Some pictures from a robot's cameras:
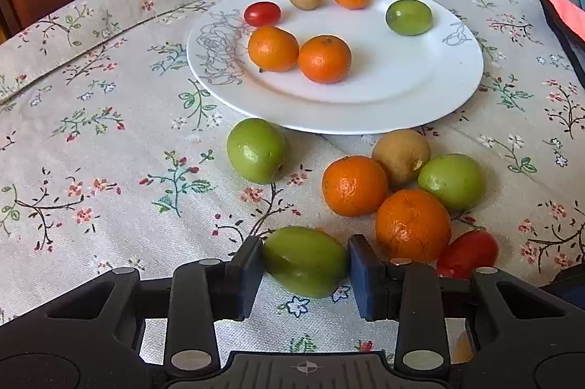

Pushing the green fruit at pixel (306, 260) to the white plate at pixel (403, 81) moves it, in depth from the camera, farther
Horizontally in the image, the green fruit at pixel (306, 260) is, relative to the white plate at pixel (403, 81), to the left.
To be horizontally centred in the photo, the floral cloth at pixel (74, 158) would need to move right.
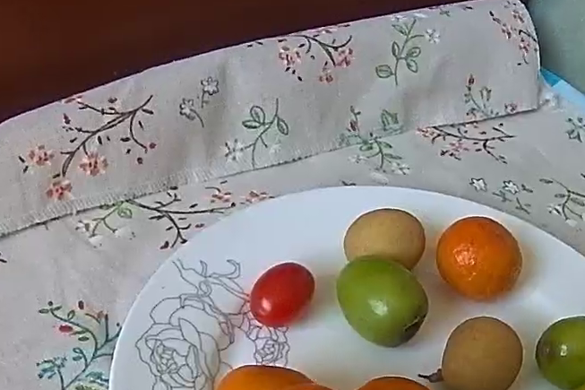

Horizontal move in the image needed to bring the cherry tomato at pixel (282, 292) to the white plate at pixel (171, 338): left.
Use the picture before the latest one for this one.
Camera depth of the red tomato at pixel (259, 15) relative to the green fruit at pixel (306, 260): farther.
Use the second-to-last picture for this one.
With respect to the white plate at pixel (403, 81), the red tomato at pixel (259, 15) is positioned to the left in the frame.
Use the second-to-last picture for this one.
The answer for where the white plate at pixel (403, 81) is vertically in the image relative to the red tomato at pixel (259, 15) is down.
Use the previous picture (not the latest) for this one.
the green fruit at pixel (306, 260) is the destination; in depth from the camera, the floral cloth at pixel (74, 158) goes closer
